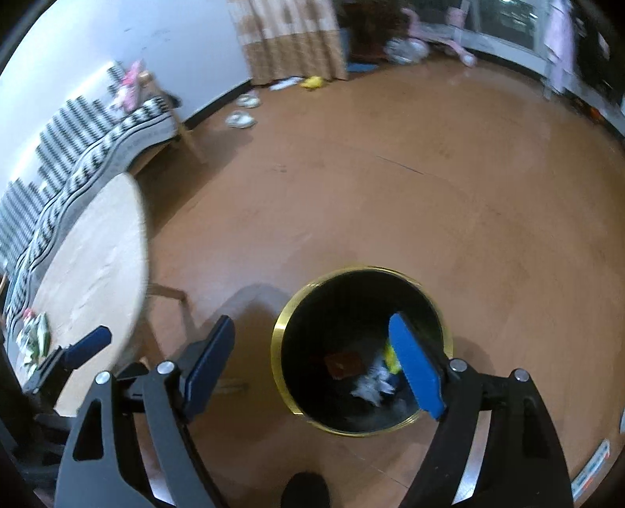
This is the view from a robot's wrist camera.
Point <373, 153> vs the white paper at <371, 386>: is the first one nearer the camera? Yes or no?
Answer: No
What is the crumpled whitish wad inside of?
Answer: It is inside the round, gold-rimmed bin.
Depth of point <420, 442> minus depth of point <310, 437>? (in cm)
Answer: -6.8 centimeters
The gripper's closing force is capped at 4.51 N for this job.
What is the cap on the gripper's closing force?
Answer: The closing force is capped at 4.51 N.
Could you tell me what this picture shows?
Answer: It is a wide-angle view of a room with a brown floor, where dark gripper arms with blue tips reach around a round bin, with a pale wooden table and a patterned seat to the left.
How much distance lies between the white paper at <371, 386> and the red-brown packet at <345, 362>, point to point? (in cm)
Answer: 7.6 centimeters
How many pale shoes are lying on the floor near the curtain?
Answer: There are two pale shoes.
